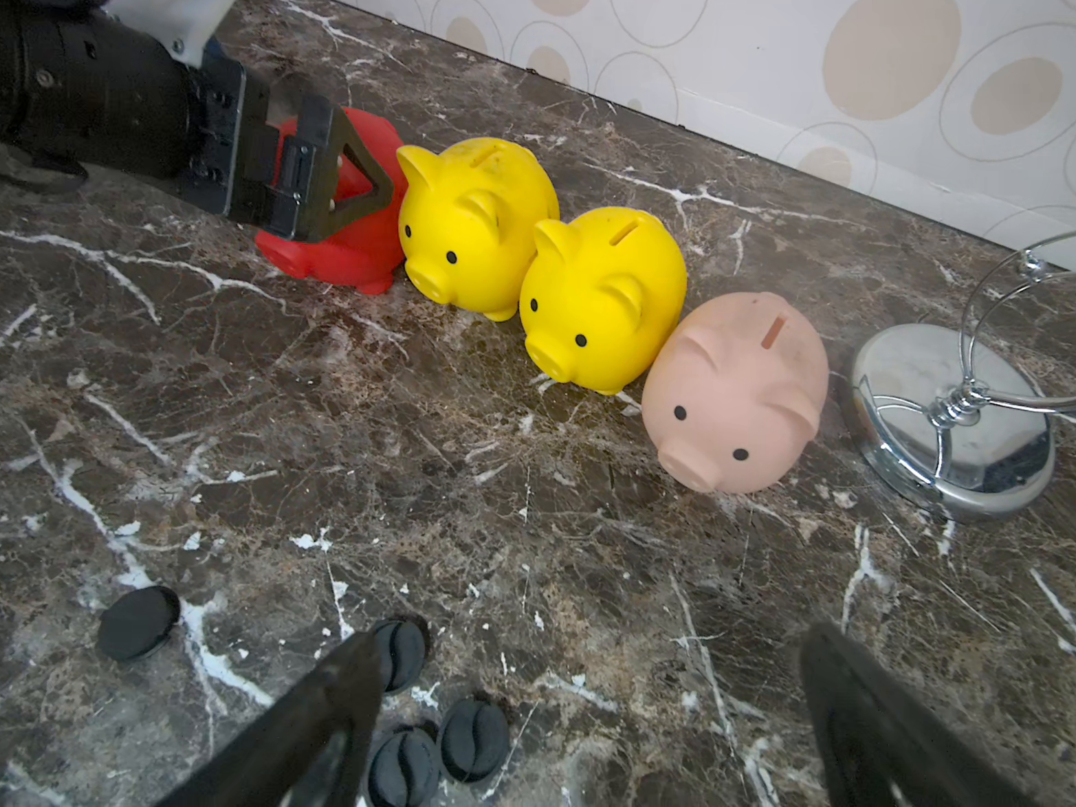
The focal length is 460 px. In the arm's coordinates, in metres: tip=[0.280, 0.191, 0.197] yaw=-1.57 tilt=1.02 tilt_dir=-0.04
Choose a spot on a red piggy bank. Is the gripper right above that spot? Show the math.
Red piggy bank: at (357, 258)
Where the gripper would land: (568, 682)
Error right in the picture ≈ -0.159 m
Error up in the picture ≈ 0.237 m
Picture right, in the arm's axes = (cos(yaw), sin(yaw)) = (cos(-1.57), sin(-1.57)) = (0.001, -1.000)
Picture up, in the arm's axes = (-sin(yaw), cos(yaw)) = (1.000, 0.001)
Move = error right · picture right + error up · picture up = -0.159 · (0.001, -1.000) + 0.237 · (1.000, 0.001) = (0.237, 0.159) m
New position = tip + move = (0.280, 0.191) + (0.237, 0.159) = (0.517, 0.350) m
Length of the move = √(0.237² + 0.159²) = 0.285 m
Lined up (within 0.02 m)? 0.285 ≥ 0.02, so no
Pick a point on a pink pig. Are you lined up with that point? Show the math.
Pink pig: at (738, 375)
Where the gripper would land: (568, 682)
Error right in the picture ≈ 0.078 m
Error up in the picture ≈ 0.123 m
Picture right, in the arm's axes = (cos(yaw), sin(yaw)) = (cos(-1.57), sin(-1.57)) = (0.001, -1.000)
Picture up, in the arm's axes = (-sin(yaw), cos(yaw)) = (1.000, 0.001)
Move = error right · picture right + error up · picture up = 0.078 · (0.001, -1.000) + 0.123 · (1.000, 0.001) = (0.123, -0.078) m
New position = tip + move = (0.280, 0.191) + (0.123, -0.078) = (0.403, 0.113) m
Length of the move = √(0.123² + (-0.078)²) = 0.146 m
Lined up (within 0.02 m)? 0.146 ≥ 0.02, so no
